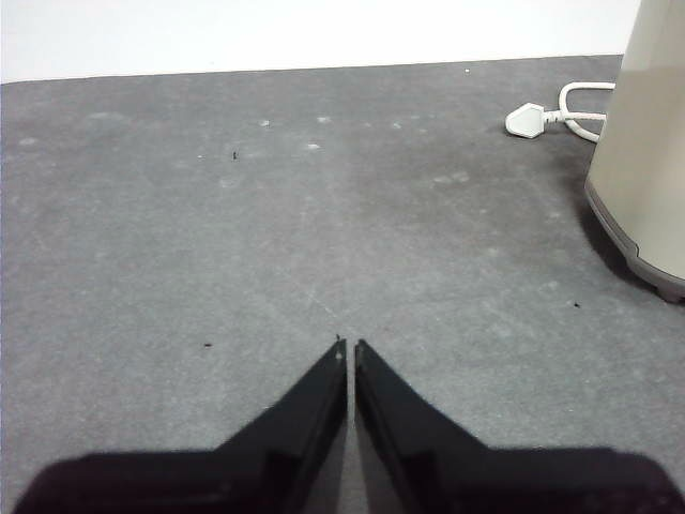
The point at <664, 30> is 14.0 cm above the tabletop.
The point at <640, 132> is 8.5 cm above the tabletop.
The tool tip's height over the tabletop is 10.2 cm.
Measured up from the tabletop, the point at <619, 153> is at 6.3 cm.
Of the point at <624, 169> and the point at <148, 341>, the point at <624, 169> is higher.
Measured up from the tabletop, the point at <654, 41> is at 13.2 cm.
